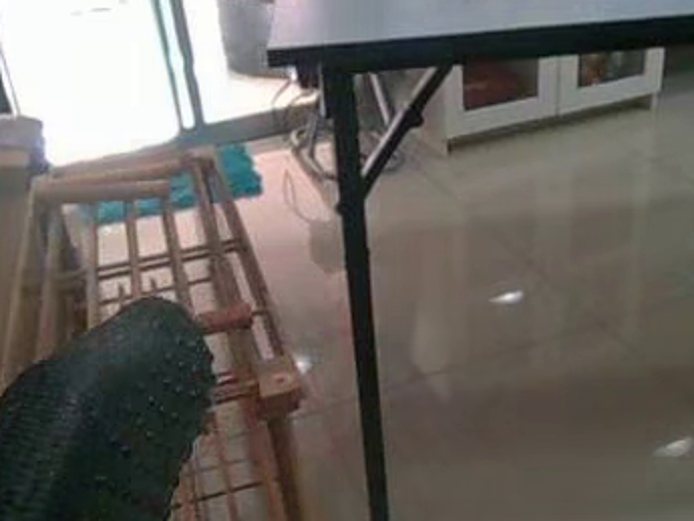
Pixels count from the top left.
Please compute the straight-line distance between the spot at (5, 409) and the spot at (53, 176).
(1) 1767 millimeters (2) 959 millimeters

(2) 959 millimeters

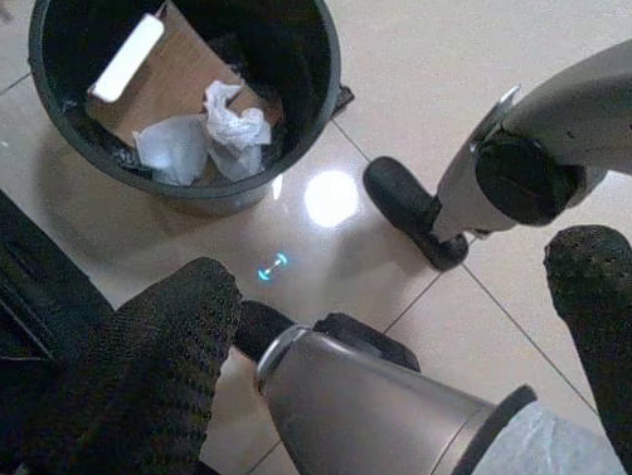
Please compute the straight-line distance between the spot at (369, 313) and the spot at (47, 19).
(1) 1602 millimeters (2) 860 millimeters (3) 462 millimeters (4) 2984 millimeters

(3) 462 millimeters

